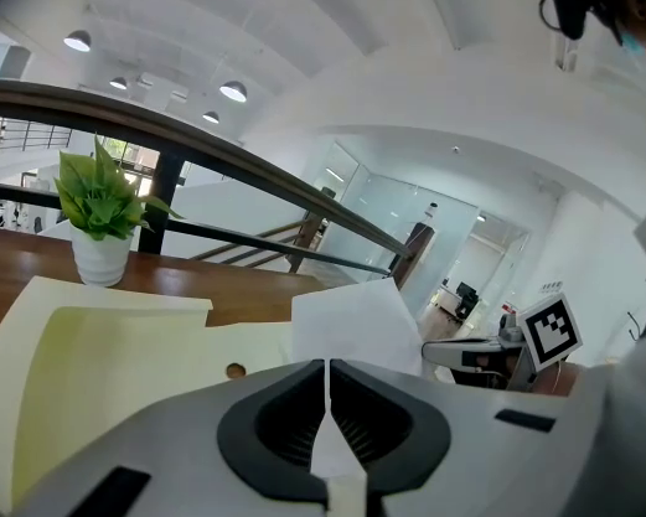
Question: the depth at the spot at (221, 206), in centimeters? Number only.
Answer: 173.4

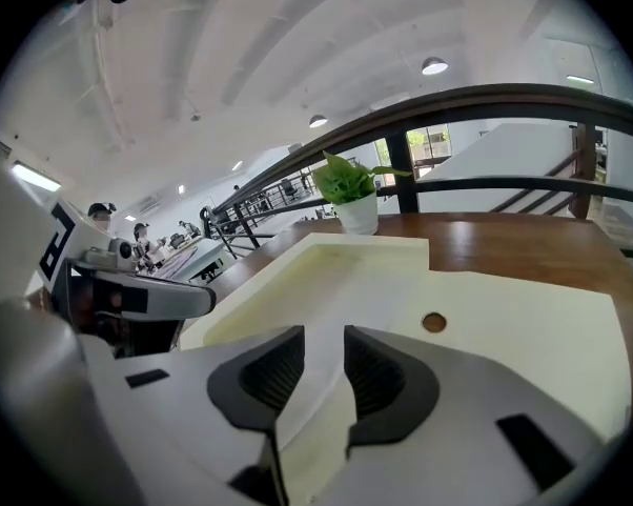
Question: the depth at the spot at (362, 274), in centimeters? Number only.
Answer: 25.9

